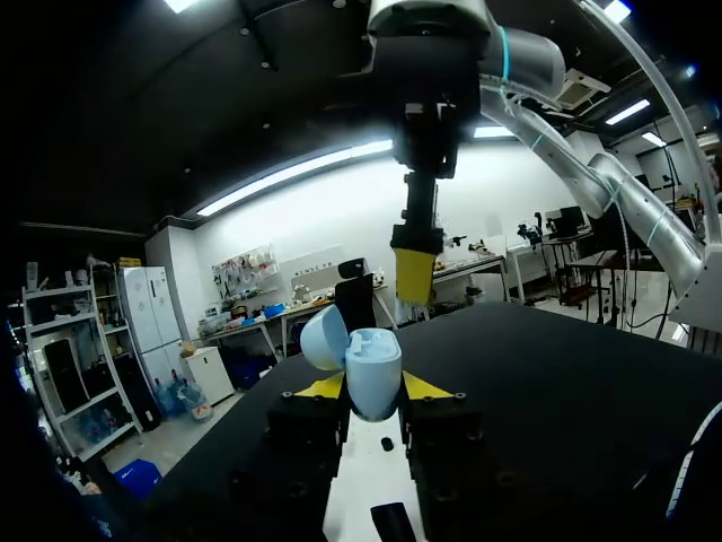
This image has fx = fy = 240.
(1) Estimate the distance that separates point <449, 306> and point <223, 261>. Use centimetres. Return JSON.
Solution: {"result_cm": 333.9}
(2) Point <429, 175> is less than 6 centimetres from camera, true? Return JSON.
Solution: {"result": false}
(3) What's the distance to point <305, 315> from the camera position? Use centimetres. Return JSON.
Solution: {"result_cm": 280.4}
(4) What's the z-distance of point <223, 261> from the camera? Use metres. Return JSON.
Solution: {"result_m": 3.139}
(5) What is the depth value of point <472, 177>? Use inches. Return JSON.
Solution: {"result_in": 119.7}
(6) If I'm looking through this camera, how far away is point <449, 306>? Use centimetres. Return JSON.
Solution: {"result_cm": 279.4}
